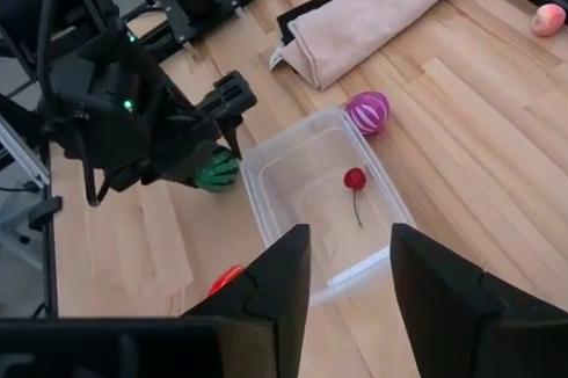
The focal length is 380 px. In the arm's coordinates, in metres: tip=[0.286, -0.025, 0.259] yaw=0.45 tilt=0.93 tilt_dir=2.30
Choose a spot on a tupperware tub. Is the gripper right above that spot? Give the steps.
Tupperware tub: at (296, 166)
Spot straight below the gripper: (437, 339)
Error right in the picture ≈ -0.123 m
Error up in the picture ≈ 0.177 m
Picture right, in the arm's axes = (cos(yaw), sin(yaw)) = (cos(0.45), sin(0.45)) = (0.900, 0.435)
Picture up, in the arm's axes = (-sin(yaw), cos(yaw)) = (-0.435, 0.900)
Move = error right × picture right + error up × picture up = -0.123 × (0.900, 0.435) + 0.177 × (-0.435, 0.900) = (-0.188, 0.106) m
New position = tip + move = (0.286, -0.025) + (-0.188, 0.106) = (0.098, 0.081) m
Distance to move = √((-0.188)² + 0.106²) = 0.216 m
Lined up (within 0.02 m)? 0.216 ≥ 0.02, so no
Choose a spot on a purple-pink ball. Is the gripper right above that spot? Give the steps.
Purple-pink ball: at (368, 107)
Spot straight below the gripper: (437, 339)
Error right in the picture ≈ -0.038 m
Error up in the picture ≈ 0.233 m
Picture right, in the arm's axes = (cos(yaw), sin(yaw)) = (cos(0.45), sin(0.45)) = (0.900, 0.435)
Picture up, in the arm's axes = (-sin(yaw), cos(yaw)) = (-0.435, 0.900)
Move = error right × picture right + error up × picture up = -0.038 × (0.900, 0.435) + 0.233 × (-0.435, 0.900) = (-0.136, 0.193) m
New position = tip + move = (0.286, -0.025) + (-0.136, 0.193) = (0.150, 0.168) m
Distance to move = √((-0.136)² + 0.193²) = 0.236 m
Lined up (within 0.02 m)? 0.236 ≥ 0.02, so no
